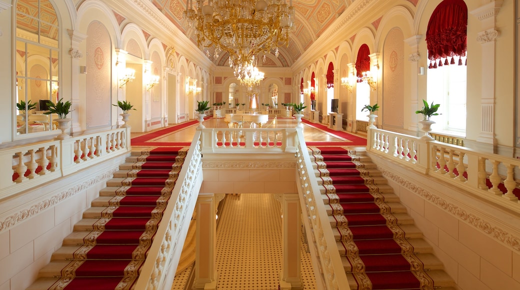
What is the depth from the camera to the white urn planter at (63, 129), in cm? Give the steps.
Edges: (63, 118), (63, 139)
True size across the view ≈ 37.2 cm
Size in the image = 139 - 118 = 21 px
Focal length ≈ 310 px
Depth = focal length * true size / size in the image = 310 * 37.2 / 21 = 549.1 cm
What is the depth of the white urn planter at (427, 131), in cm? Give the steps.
Edges: (427, 120), (427, 140)
True size across the view ≈ 35.8 cm
Size in the image = 140 - 120 = 20 px
Depth = focal length * true size / size in the image = 310 * 35.8 / 20 = 554.9 cm
